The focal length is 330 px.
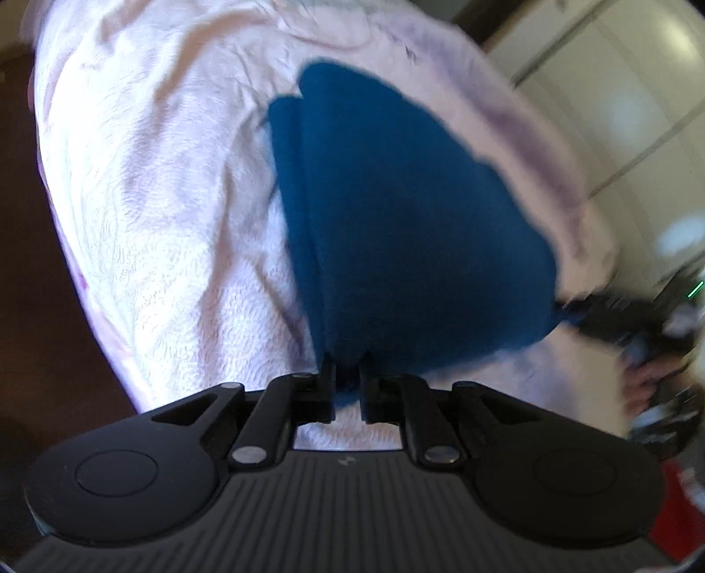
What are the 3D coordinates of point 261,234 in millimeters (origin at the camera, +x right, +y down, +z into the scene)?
(-52, -30, 190)

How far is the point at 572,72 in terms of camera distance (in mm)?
1341

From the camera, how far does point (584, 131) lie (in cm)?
148.4

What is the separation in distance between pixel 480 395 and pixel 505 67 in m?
2.241

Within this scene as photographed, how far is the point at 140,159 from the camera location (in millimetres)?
165

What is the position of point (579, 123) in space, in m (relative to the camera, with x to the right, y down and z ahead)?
(1.410, -0.994, 1.482)

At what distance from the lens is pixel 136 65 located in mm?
185

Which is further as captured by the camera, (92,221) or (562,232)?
(562,232)

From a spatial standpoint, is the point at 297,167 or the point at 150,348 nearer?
the point at 150,348

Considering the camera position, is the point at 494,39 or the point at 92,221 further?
the point at 494,39

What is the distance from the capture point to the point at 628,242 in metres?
1.577

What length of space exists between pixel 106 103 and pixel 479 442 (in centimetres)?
29.0

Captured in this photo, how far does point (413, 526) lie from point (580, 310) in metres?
0.299

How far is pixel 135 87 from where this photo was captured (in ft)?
0.581

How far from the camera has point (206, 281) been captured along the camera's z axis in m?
0.163

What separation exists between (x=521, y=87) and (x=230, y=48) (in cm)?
207.1

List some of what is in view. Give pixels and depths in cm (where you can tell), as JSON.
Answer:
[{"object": "blue garment", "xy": [397, 221]}, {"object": "pale bedspread", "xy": [168, 199], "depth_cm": 16.7}]

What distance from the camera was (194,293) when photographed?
16.0cm
